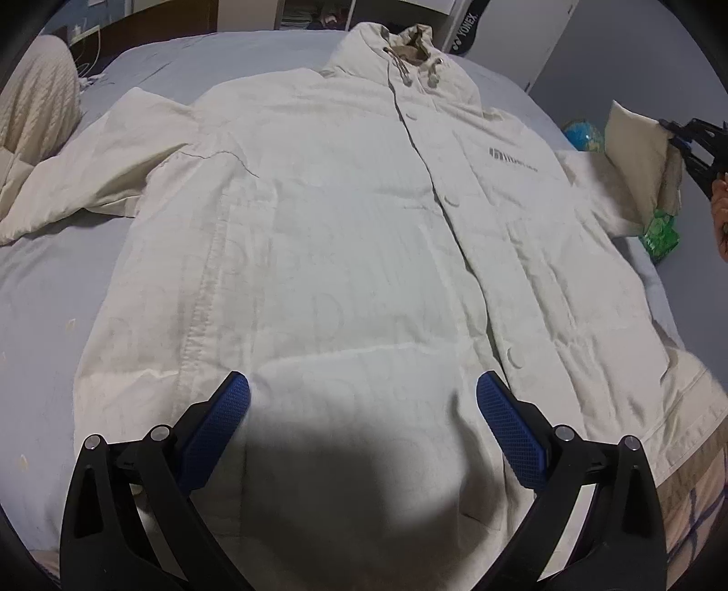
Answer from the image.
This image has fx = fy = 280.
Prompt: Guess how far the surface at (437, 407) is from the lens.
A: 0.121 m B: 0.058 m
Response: A

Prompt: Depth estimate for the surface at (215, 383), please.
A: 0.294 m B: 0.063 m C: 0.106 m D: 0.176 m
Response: C

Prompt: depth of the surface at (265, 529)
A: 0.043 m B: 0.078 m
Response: B

